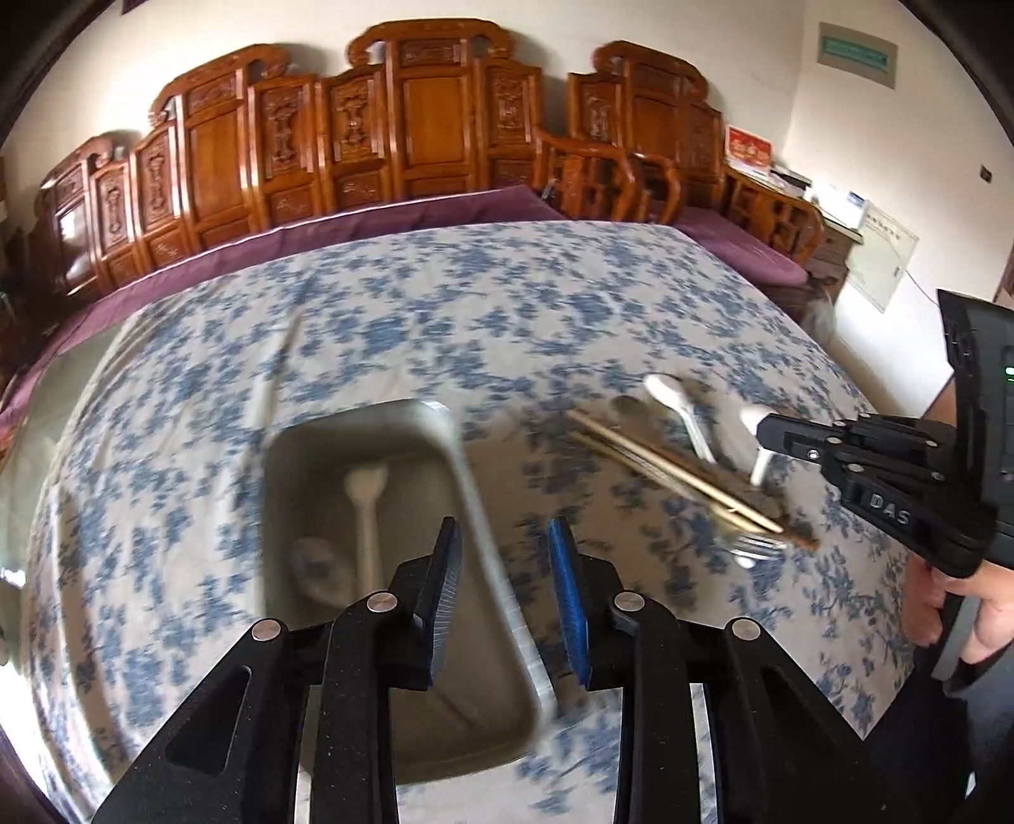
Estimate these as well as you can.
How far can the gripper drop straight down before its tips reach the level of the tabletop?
Approximately 10.6 cm.
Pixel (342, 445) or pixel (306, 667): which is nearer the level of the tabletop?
Pixel (342, 445).
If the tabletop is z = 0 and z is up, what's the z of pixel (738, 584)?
Approximately 0.0 cm.
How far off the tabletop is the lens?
Approximately 22.8 cm.
